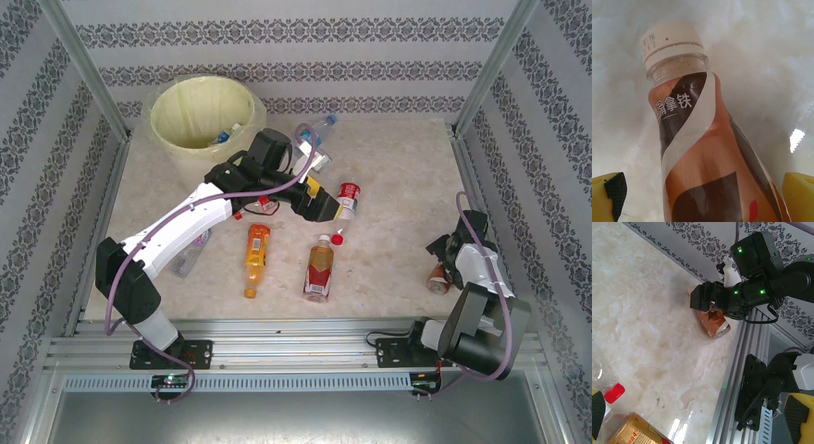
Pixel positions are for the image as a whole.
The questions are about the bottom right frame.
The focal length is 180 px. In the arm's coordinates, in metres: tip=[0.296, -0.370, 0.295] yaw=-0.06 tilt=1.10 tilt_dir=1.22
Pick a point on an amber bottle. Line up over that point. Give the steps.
Amber bottle: at (636, 432)
Where the gripper would land: (618, 430)
Error right in the image: about 0.024 m
Error up in the image: about -0.002 m
Image right, in the arm's axes = (cos(yaw), sin(yaw)) = (cos(-0.06), sin(-0.06)) = (0.998, -0.060)
Image up, in the arm's axes = (-sin(yaw), cos(yaw)) = (0.060, 0.998)
Move = error right * image right + error up * image up = 0.024 * (0.998, -0.060) + (-0.002) * (0.060, 0.998) = (0.024, -0.003) m
New position = tip + move = (0.296, -0.370) + (0.024, -0.003) = (0.320, -0.373) m
Length of the move = sqrt(0.024^2 + (-0.003)^2) = 0.024 m
Lined up already (within 0.02 m)? 0.024 >= 0.02, so no
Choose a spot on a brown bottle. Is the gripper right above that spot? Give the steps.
Brown bottle: at (715, 322)
Where the gripper would land: (618, 430)
Error right in the image: about 0.180 m
Error up in the image: about 0.248 m
Image right, in the arm's axes = (cos(yaw), sin(yaw)) = (cos(-0.06), sin(-0.06)) = (0.998, -0.060)
Image up, in the arm's axes = (-sin(yaw), cos(yaw)) = (0.060, 0.998)
Move = error right * image right + error up * image up = 0.180 * (0.998, -0.060) + 0.248 * (0.060, 0.998) = (0.195, 0.237) m
New position = tip + move = (0.296, -0.370) + (0.195, 0.237) = (0.491, -0.133) m
Length of the move = sqrt(0.195^2 + 0.237^2) = 0.307 m
Lined up (within 0.02 m)? 0.307 >= 0.02, so no
